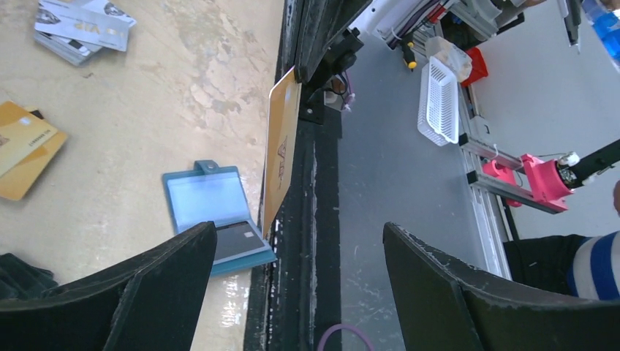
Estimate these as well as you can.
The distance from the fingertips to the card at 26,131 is fourteen inches.
